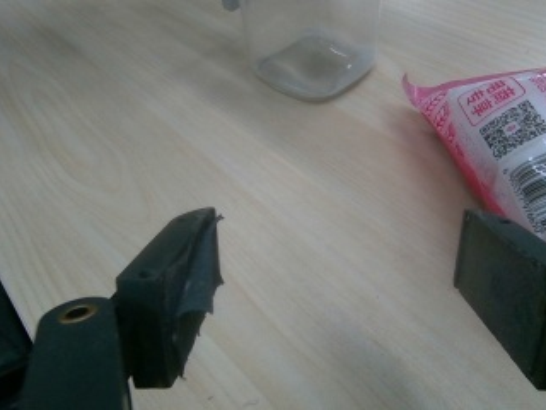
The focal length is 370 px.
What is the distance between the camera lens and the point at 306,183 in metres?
0.191

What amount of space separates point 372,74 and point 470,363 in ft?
0.601

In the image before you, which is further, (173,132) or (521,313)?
(173,132)

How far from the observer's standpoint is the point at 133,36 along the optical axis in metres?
0.300

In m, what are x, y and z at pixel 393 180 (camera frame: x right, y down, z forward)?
(0.062, -0.013, 0.186)

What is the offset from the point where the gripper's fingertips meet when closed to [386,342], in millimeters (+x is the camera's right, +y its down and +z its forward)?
(25, 46, 27)

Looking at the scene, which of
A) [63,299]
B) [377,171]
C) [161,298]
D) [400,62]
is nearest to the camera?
[161,298]

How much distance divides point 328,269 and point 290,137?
0.280 feet

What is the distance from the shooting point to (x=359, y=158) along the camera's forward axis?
7.77 inches

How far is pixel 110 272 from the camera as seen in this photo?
171 millimetres

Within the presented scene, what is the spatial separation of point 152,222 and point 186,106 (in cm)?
8.8

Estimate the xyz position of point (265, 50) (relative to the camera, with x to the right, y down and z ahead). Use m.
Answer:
(-0.004, -0.098, 0.236)

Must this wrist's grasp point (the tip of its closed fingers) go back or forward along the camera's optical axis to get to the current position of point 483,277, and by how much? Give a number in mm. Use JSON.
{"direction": "back", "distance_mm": 28}

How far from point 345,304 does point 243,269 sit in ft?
0.154

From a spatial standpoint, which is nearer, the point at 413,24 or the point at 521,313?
the point at 521,313

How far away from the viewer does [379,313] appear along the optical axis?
0.478 ft

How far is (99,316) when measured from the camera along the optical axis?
0.214ft

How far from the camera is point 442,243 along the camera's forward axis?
16.1cm

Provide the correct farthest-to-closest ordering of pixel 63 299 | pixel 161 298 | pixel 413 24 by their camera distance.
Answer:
pixel 413 24
pixel 63 299
pixel 161 298

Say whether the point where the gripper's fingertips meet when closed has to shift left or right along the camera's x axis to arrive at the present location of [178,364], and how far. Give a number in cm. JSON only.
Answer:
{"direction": "left", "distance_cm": 3.6}

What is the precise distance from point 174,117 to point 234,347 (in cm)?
14.7

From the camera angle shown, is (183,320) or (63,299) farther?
(63,299)

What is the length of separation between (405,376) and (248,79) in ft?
0.656

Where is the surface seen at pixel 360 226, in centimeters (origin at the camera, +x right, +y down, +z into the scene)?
(4.1, 1.0, 17.1)

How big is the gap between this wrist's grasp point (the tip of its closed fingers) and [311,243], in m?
0.059

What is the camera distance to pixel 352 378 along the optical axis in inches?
5.23

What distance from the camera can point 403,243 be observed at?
16.4cm
